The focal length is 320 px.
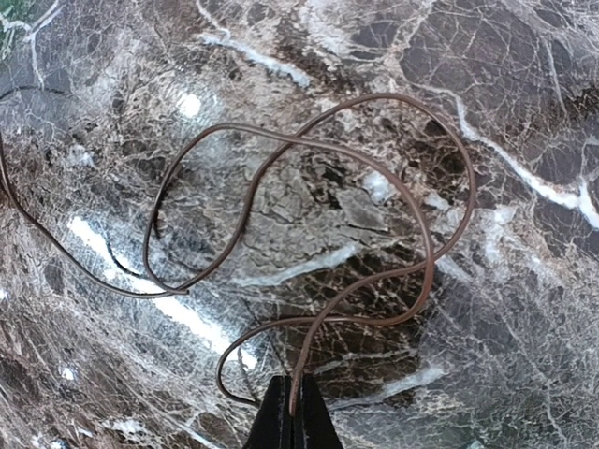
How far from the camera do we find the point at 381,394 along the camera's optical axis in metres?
0.10

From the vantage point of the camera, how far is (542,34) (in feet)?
0.26

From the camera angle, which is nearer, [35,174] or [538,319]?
[538,319]

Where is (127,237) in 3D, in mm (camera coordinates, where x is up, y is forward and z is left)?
(-4, 109, 61)

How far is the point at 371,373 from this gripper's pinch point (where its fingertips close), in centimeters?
2.7

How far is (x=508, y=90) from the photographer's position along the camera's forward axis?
85 millimetres

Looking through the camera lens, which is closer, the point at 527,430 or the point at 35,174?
the point at 527,430

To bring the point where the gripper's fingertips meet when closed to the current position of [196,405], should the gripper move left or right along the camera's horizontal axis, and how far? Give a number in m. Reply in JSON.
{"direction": "left", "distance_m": 0.038}

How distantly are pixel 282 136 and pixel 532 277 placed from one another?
9.7cm

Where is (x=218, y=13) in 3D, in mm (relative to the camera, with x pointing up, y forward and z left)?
(79, 100, 27)

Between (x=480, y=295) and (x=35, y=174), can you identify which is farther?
(x=35, y=174)

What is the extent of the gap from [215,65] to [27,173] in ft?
0.35

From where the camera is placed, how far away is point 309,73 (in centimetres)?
9.6

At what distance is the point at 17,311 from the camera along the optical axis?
12.5cm

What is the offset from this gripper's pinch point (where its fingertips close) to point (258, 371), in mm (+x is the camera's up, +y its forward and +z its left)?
(1, 10, 12)

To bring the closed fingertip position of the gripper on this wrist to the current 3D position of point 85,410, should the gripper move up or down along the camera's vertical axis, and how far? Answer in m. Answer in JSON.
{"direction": "down", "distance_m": 0.041}

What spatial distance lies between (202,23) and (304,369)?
5.10 inches

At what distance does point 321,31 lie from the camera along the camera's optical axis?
0.10 m

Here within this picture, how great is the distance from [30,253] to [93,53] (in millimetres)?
99

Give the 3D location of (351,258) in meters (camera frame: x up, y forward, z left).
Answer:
(-0.010, 0.097, -0.019)

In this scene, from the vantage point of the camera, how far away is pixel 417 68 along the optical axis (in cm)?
9.0

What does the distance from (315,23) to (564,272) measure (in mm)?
124

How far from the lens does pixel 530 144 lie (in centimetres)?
8.5

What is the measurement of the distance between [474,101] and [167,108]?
106 mm

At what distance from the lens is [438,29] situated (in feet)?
0.29
